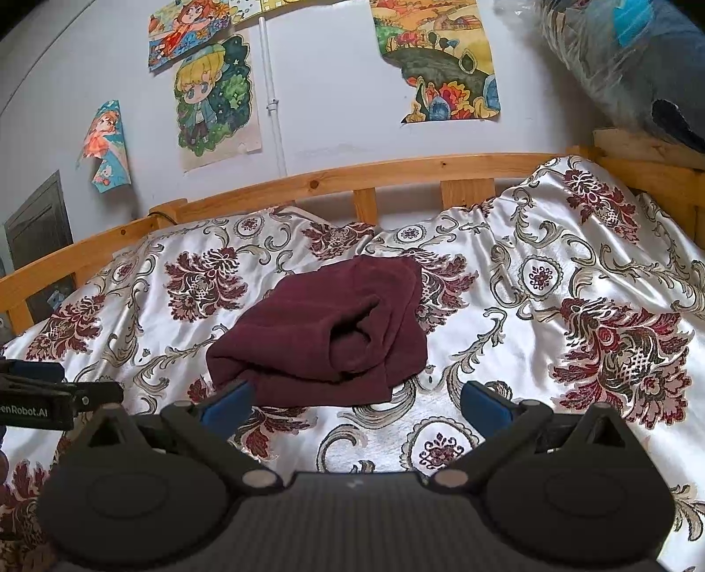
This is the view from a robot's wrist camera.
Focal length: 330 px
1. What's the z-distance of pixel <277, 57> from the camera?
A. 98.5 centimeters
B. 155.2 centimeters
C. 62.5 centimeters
C.
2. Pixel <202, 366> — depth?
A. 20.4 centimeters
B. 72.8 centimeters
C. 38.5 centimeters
C.
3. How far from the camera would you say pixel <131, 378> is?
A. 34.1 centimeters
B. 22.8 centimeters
A.
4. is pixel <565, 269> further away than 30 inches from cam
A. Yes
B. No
B.
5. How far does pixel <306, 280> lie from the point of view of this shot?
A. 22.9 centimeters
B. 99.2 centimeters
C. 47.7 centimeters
C.
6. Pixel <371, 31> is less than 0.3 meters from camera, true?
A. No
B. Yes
A.
